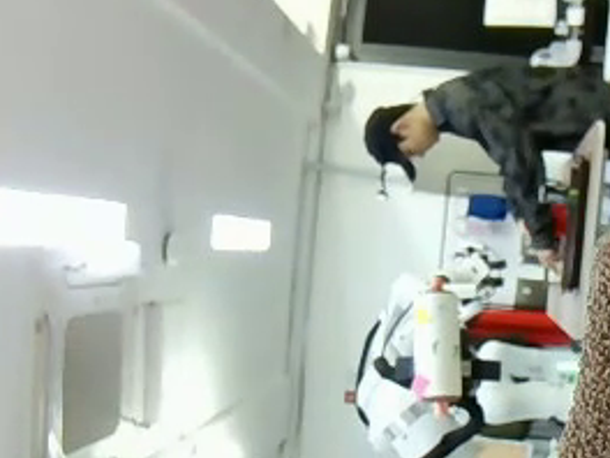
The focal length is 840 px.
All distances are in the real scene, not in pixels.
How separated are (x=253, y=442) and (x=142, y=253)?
6.514 feet

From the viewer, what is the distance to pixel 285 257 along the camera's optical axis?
5.576 metres

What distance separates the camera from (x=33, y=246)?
2687mm

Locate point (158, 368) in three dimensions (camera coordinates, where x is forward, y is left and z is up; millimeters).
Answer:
(3617, 650, -593)

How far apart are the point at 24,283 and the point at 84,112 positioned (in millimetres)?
691

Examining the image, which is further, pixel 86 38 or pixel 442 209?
pixel 442 209

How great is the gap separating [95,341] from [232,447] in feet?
5.760

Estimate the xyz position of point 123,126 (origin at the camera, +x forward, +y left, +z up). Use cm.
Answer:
(328.7, 72.1, 41.3)

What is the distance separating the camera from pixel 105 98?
10.218ft

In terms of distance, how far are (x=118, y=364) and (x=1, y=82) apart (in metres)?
1.326

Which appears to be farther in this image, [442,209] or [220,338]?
[442,209]

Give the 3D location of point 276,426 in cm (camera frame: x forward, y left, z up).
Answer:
(543.7, 20.8, -128.5)

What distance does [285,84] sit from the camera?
213.25 inches

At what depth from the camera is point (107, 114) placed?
3165 millimetres

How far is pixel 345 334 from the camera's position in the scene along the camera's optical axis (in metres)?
5.926

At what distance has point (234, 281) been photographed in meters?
4.636

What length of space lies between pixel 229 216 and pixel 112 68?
5.064 feet

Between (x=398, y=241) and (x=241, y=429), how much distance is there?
188.4cm

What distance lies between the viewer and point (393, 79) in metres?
6.042

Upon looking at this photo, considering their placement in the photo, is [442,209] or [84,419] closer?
[84,419]

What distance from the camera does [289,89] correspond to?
18.015ft

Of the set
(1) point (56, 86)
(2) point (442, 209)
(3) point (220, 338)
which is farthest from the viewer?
(2) point (442, 209)

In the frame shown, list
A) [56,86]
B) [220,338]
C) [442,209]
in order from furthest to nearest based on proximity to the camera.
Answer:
1. [442,209]
2. [220,338]
3. [56,86]
